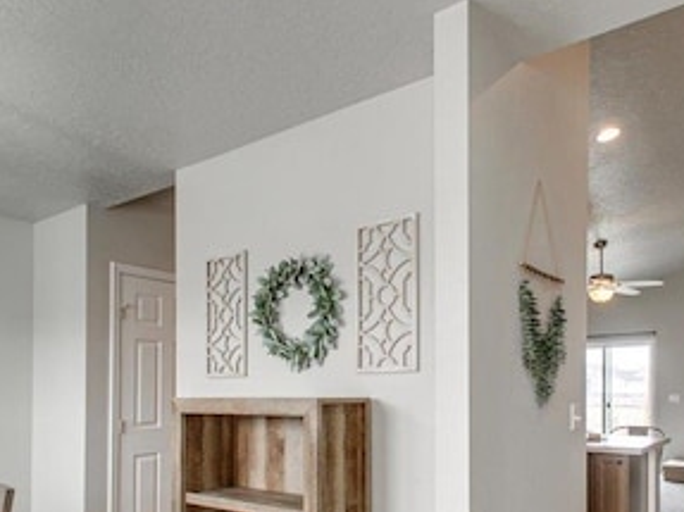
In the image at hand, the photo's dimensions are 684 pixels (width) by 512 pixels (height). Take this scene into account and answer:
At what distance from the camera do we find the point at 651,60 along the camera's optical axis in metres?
3.14

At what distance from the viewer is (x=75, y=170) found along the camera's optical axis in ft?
11.9

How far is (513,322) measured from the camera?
6.91 feet

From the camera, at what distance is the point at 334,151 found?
2.79m

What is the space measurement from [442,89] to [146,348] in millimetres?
3179

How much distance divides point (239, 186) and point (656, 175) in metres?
3.33

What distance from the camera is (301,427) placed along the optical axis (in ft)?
8.64

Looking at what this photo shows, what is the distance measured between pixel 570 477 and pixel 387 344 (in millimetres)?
1046

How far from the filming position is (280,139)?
3.05 m

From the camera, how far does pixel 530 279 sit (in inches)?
88.9

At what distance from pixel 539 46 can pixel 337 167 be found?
0.98 meters

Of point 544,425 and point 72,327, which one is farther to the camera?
point 72,327

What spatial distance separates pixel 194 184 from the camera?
137 inches

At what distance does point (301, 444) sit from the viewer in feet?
8.64

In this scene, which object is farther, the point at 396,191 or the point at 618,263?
the point at 618,263

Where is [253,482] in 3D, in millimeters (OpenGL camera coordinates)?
(-391, -1063, -2766)

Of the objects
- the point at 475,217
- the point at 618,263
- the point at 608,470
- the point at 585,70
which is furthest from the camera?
the point at 618,263

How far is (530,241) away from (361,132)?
0.89m

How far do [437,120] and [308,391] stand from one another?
4.36 feet

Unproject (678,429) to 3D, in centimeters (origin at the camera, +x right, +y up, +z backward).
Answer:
(500, -257, -814)

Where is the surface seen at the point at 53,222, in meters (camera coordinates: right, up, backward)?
(-1.95, 0.19, -4.54)

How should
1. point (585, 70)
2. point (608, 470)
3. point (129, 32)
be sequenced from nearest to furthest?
point (129, 32), point (585, 70), point (608, 470)

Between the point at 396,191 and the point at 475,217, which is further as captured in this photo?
the point at 396,191
